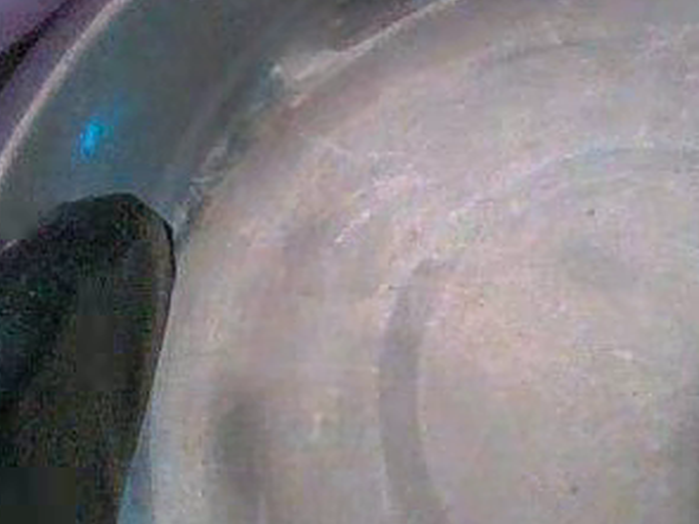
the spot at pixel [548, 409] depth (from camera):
117 millimetres
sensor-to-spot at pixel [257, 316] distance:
127 millimetres
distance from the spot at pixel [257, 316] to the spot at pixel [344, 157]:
25 millimetres
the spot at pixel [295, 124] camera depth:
133 millimetres
